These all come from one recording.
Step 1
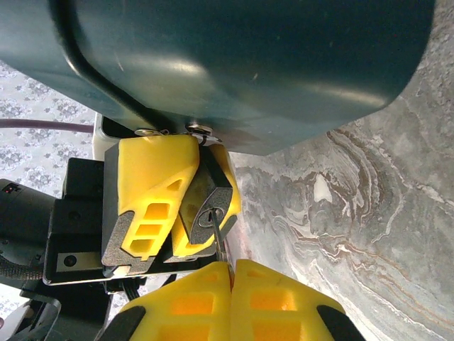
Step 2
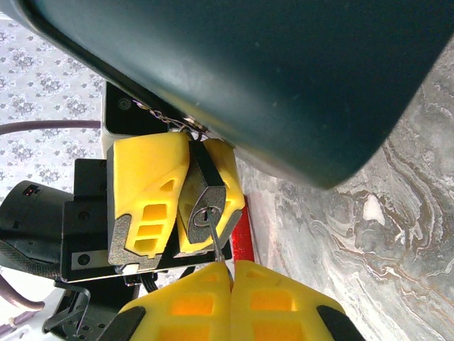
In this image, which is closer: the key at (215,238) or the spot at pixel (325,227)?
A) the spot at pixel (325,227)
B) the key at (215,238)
B
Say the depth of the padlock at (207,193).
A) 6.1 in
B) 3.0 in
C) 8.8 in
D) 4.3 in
D
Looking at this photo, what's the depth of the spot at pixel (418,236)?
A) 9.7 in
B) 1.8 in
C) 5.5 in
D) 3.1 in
C
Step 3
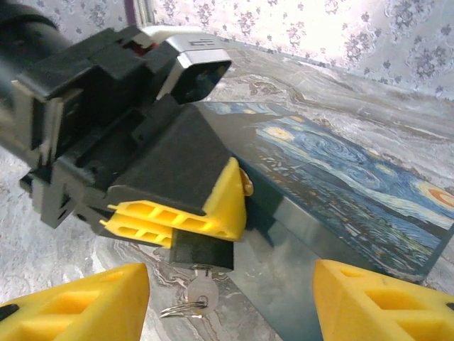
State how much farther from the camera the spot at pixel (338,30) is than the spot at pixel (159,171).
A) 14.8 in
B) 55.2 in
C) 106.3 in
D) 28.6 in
A
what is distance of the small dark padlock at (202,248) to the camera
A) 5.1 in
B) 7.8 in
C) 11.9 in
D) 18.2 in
A
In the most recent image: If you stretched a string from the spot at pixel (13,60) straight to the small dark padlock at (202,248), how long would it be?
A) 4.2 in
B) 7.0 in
A
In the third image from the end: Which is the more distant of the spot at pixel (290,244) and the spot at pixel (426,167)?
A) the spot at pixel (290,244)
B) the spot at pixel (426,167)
A
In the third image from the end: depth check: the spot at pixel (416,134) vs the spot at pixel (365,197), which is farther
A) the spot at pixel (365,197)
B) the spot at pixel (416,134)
A
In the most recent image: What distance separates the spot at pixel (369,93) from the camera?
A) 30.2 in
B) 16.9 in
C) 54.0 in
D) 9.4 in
B
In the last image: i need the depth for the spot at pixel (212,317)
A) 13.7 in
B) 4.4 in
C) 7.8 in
C
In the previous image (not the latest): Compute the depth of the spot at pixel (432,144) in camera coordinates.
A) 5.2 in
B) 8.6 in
A
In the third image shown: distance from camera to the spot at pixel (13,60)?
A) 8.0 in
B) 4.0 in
B
